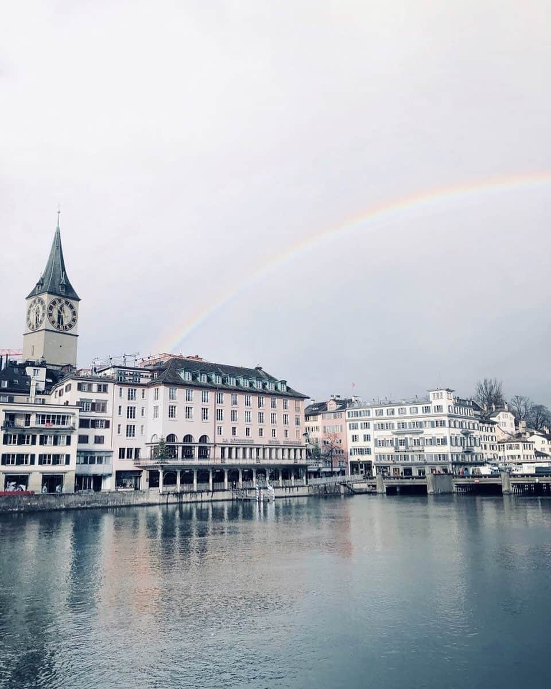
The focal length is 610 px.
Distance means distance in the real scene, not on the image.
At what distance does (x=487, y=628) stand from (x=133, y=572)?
2466 cm

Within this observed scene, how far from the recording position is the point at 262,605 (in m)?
35.0

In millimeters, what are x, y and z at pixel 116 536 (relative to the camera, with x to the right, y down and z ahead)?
(-16195, 19522, 62125)

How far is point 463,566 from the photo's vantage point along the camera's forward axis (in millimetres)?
45031

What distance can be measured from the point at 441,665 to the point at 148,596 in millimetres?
18490

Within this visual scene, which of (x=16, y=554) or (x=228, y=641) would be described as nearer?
(x=228, y=641)

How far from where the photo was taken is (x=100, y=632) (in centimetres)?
3009

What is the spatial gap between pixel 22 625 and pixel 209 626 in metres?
9.57

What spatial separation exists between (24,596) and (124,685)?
16.0 meters

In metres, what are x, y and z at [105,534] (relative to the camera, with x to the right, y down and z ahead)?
(-17.63, 19.72, 63.31)

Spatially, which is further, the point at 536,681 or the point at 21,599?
the point at 21,599

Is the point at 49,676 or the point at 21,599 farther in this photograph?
the point at 21,599

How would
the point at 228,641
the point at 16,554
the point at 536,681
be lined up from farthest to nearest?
1. the point at 16,554
2. the point at 228,641
3. the point at 536,681

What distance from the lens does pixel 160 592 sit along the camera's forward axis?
37.9 meters

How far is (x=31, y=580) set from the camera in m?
41.1

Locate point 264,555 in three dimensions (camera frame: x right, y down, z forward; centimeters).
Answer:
(-88, 1754, 5081)

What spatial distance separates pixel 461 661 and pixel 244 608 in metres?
12.8

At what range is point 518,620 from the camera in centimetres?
3148

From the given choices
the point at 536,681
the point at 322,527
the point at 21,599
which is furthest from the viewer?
the point at 322,527

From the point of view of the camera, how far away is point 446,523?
7294 centimetres

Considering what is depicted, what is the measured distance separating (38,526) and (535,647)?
57954mm

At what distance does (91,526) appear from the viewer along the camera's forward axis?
6988 cm

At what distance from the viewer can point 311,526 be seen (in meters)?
71.9
